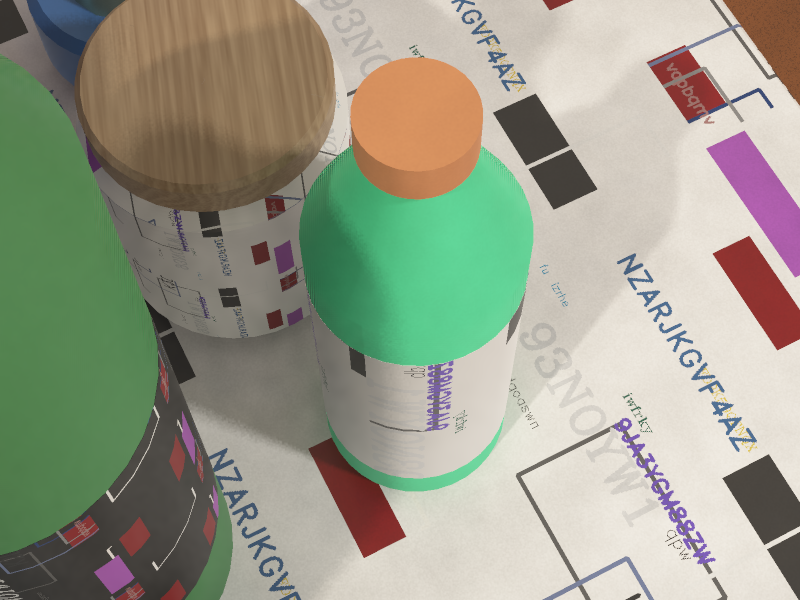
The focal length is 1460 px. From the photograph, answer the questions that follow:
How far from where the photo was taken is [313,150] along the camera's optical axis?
43.1cm

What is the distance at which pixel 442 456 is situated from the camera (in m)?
0.459

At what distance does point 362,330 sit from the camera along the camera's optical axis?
373 millimetres

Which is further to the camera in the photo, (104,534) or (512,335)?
(512,335)

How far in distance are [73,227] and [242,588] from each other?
23.7 cm

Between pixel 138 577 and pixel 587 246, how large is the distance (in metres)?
0.217

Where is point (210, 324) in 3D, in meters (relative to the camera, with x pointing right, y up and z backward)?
(-0.064, -0.008, -0.497)

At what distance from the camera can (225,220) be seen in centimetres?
43.2

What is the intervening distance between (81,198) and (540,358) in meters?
0.265

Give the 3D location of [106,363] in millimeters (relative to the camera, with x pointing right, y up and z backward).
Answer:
(-59, -13, -294)

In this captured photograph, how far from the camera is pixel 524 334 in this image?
513mm

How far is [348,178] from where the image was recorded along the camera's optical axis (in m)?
0.354

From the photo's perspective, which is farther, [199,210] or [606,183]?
[606,183]

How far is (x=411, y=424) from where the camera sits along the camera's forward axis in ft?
1.405

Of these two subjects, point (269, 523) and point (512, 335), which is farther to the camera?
point (269, 523)

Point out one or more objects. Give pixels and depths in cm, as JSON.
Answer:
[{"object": "jar", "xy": [212, 151], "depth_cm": 42.2}]

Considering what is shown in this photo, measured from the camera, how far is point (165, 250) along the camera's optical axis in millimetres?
450

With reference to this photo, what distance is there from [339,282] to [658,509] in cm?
17.3
